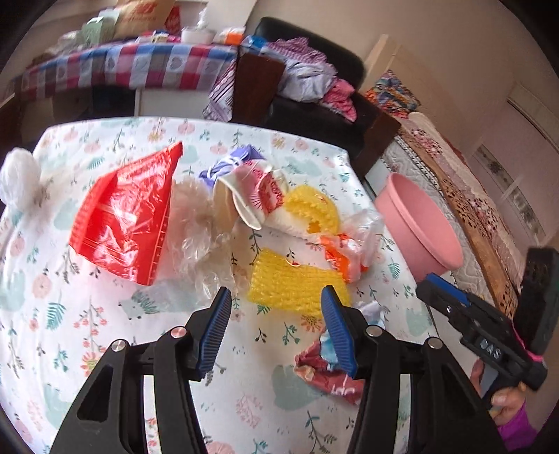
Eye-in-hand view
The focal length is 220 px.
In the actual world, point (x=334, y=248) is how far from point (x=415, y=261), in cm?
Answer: ~19.8 cm
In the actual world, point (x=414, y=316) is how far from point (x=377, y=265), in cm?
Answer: ~8.3 cm
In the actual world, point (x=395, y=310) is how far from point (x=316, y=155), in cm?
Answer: ~26.5 cm
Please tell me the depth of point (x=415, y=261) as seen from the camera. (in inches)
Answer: ~11.4 in
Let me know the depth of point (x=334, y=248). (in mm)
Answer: ~186 mm
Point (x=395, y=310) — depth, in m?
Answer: ~0.211 m
